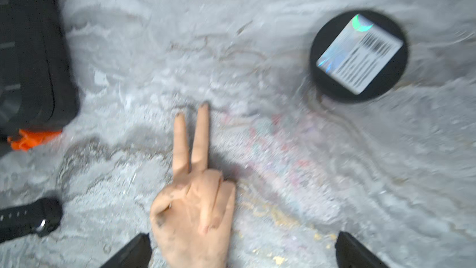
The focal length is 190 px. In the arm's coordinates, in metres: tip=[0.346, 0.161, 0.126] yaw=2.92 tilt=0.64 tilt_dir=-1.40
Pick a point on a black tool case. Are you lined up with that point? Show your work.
Black tool case: at (27, 89)
Going straight down, the gripper lands at: (275, 199)
Offset right in the picture ~ -0.301 m
Offset up in the picture ~ 0.119 m
Picture right, in the arm's axes = (cos(yaw), sin(yaw)) = (cos(2.92), sin(2.92)) = (-0.976, 0.220)
Picture up, in the arm's axes = (-sin(yaw), cos(yaw)) = (-0.220, -0.976)
Move = offset right * picture right + offset up * picture up = -0.301 * (-0.976, 0.220) + 0.119 * (-0.220, -0.976) = (0.268, -0.182) m
New position = tip + move = (0.346, 0.161) + (0.268, -0.182) = (0.614, -0.021) m
Length of the move = sqrt(0.268**2 + (-0.182)**2) = 0.324 m
Lined up (within 0.02 m)? 0.324 >= 0.02, so no
